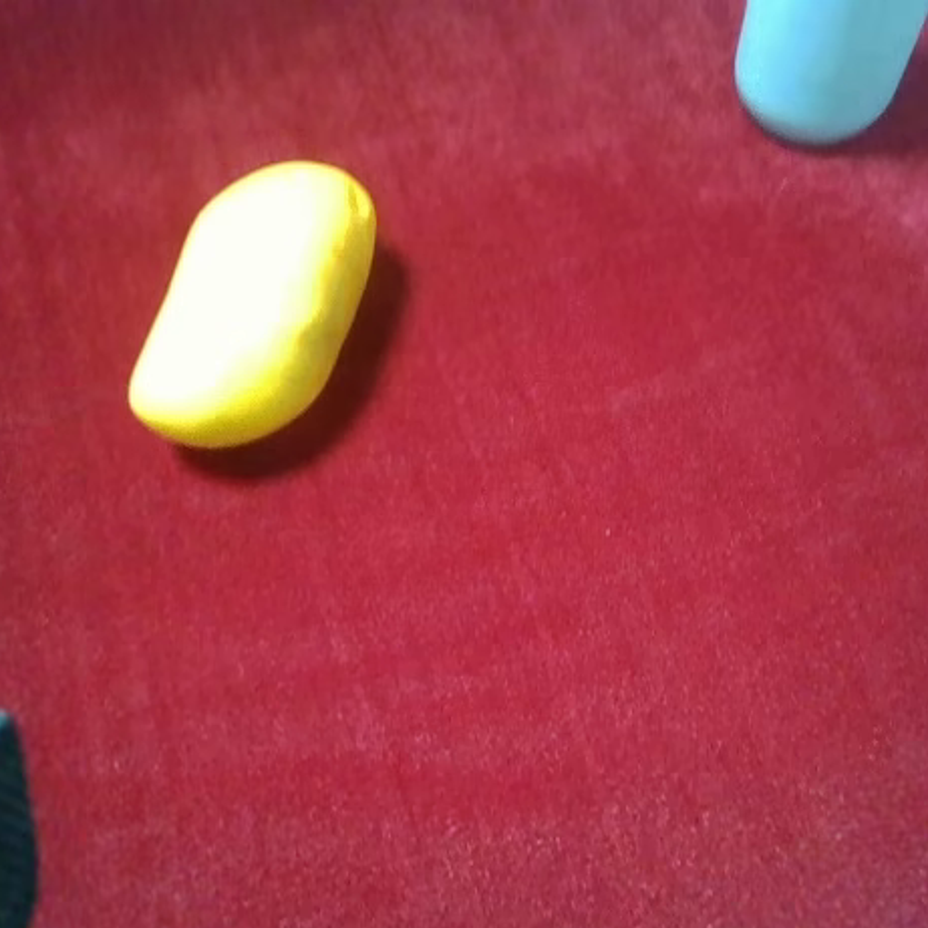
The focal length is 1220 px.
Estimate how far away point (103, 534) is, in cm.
42.0
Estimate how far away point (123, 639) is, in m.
0.401
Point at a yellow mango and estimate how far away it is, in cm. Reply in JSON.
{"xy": [260, 302], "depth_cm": 40.8}
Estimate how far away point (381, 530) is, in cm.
42.4
